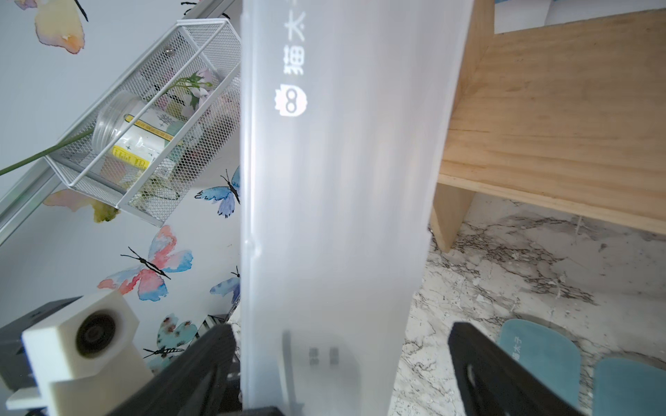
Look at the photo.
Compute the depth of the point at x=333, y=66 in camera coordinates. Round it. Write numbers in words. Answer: three inches
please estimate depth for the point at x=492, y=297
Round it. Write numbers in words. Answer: thirteen inches
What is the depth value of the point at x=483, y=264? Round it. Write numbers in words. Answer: fourteen inches
